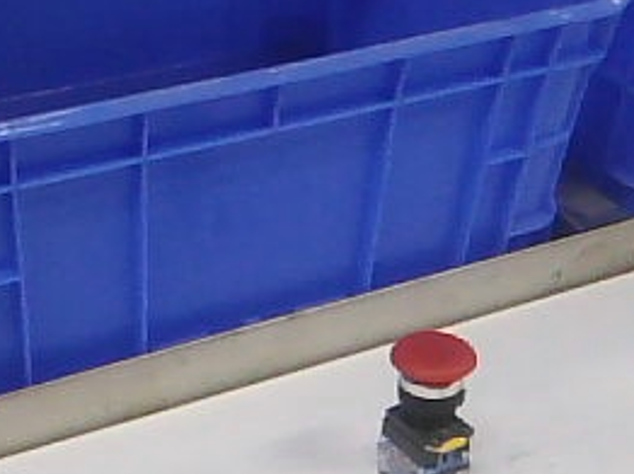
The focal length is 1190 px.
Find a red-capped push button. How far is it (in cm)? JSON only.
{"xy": [439, 359], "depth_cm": 52.6}
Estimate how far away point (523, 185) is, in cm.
64.4
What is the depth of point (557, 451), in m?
0.583
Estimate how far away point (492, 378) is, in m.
0.628
